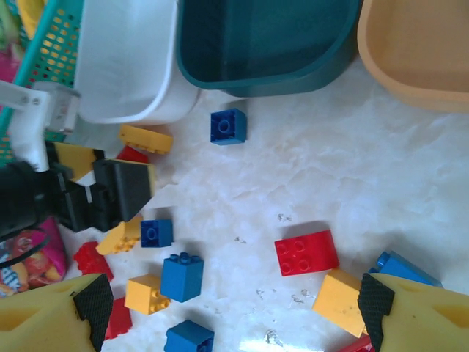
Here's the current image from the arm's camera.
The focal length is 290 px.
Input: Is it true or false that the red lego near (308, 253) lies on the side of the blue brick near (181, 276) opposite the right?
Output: false
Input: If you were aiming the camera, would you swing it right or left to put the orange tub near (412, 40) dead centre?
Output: right
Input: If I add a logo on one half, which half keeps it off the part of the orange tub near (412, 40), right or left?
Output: left
